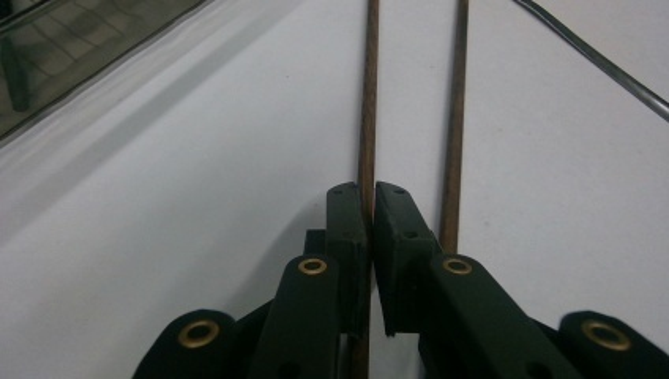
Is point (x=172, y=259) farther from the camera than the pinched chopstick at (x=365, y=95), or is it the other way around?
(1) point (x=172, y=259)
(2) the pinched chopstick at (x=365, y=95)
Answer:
2
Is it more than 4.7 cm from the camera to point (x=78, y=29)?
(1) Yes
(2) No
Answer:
1
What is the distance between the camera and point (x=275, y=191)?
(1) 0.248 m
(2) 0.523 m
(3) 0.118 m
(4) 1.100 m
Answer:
3
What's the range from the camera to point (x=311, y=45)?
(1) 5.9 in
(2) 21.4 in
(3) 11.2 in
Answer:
1
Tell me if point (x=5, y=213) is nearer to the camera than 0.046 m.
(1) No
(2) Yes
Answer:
1
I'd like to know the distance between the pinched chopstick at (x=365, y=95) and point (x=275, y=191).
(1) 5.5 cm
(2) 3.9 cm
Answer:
1
